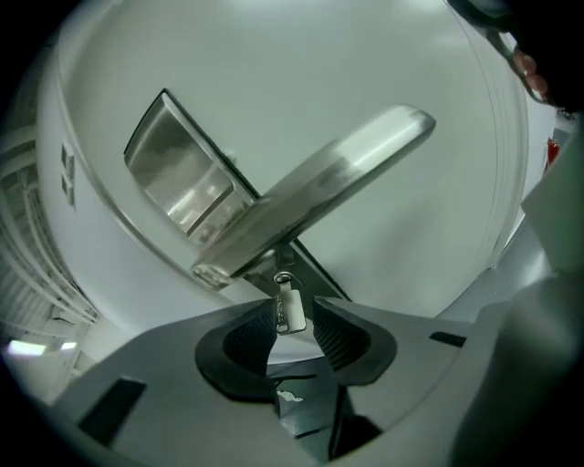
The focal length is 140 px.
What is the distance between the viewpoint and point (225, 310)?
0.071m

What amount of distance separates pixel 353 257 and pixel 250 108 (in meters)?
0.167

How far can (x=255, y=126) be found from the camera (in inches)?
3.14

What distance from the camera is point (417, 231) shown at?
14.2 cm

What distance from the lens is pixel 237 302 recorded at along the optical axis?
16.5 cm

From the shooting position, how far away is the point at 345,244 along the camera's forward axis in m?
0.136

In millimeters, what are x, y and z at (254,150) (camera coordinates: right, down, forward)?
(-28, -58, 88)

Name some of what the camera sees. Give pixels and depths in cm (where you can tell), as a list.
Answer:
- steel lock plate (182, 179): 7.9 cm
- small silver key (289, 305)
- long metal door handle (320, 186)

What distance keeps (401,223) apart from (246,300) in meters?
0.210

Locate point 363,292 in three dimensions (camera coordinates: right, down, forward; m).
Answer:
(0.107, 0.094, 0.188)

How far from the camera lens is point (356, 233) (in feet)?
0.429

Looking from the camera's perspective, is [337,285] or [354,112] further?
[337,285]

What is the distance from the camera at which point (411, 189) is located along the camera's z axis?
113 millimetres

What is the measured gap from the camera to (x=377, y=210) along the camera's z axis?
0.121m

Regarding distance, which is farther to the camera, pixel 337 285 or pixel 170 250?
pixel 337 285

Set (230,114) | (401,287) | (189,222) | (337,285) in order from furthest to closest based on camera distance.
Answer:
(401,287) → (337,285) → (189,222) → (230,114)

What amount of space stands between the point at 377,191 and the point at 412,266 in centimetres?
16.2

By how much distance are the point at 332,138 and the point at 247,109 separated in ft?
0.208
